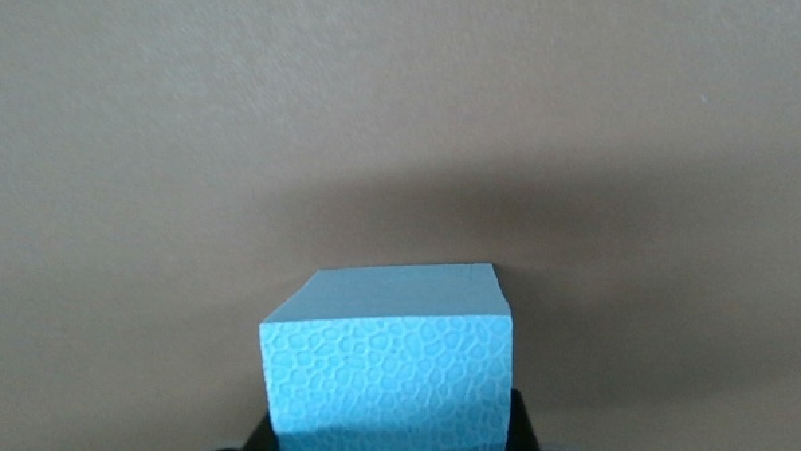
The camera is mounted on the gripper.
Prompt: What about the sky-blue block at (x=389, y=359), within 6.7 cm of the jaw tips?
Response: yes

